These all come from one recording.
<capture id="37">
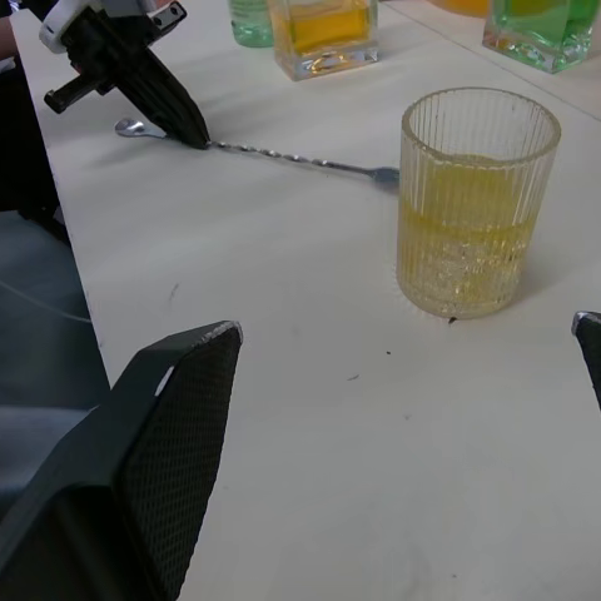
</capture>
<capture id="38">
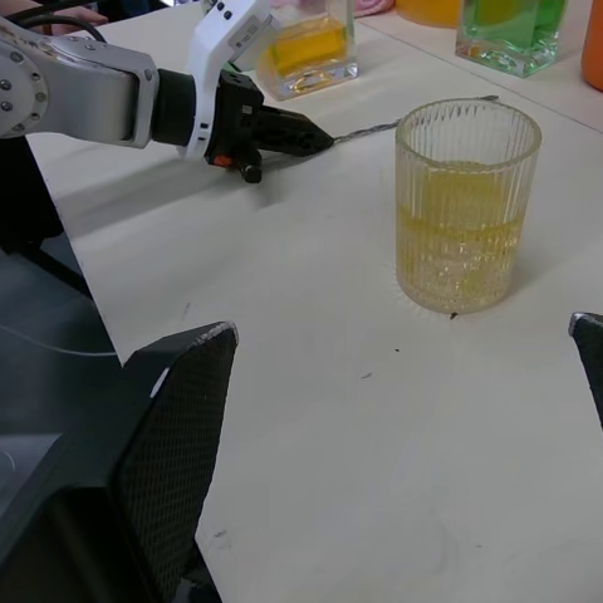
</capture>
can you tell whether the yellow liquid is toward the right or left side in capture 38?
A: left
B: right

B

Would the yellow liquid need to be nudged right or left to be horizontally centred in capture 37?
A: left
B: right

A

